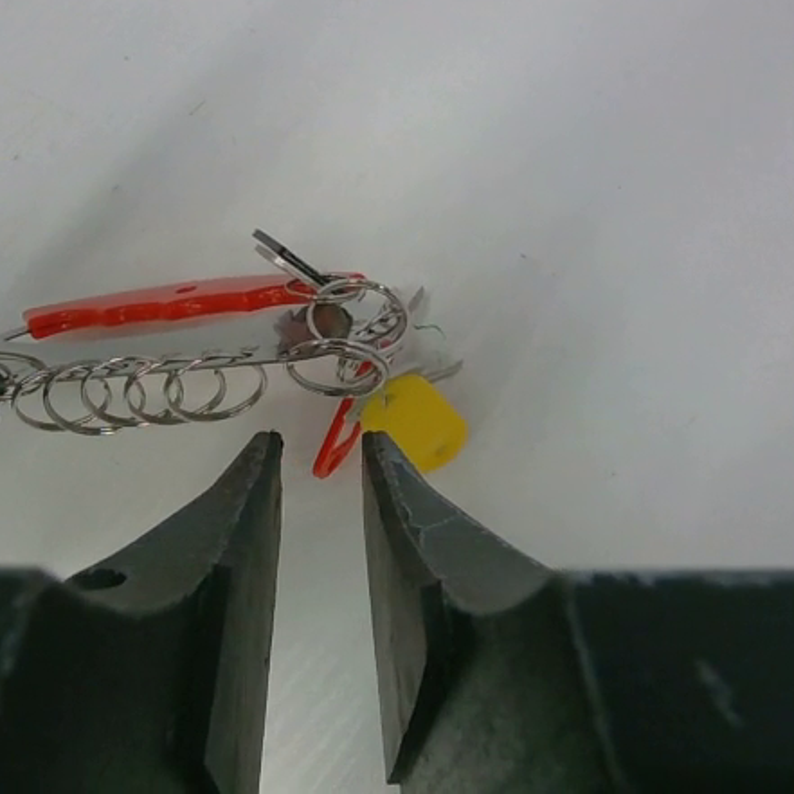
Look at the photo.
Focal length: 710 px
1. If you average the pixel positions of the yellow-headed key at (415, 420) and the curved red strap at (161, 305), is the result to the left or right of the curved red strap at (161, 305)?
right
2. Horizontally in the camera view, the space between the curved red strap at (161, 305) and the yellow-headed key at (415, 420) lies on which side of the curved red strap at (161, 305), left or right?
right
